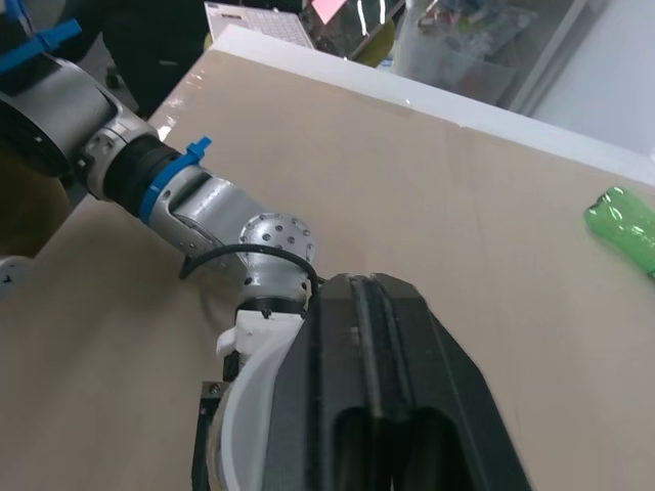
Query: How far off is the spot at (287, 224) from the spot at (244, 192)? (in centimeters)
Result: It comes to 4.1 cm.
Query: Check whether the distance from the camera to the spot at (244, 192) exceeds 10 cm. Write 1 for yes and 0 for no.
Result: 1
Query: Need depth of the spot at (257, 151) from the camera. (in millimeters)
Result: It's about 468 mm away.
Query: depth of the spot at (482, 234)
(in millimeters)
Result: I'd say 467 mm.
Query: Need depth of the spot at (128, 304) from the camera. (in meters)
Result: It's roughly 0.311 m from the lens.
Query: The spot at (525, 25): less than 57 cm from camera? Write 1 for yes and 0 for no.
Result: 0
